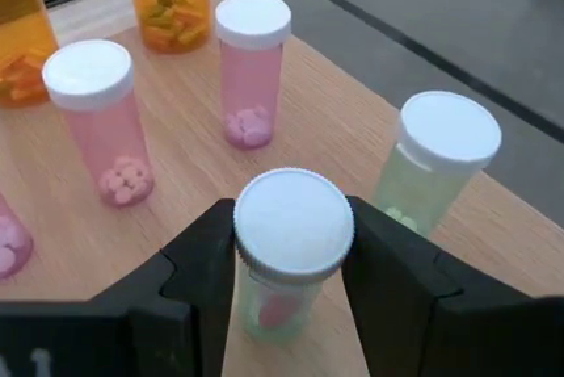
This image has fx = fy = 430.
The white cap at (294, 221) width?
2.5 centimetres
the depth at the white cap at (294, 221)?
9.0 centimetres
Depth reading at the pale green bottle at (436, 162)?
10.9 centimetres
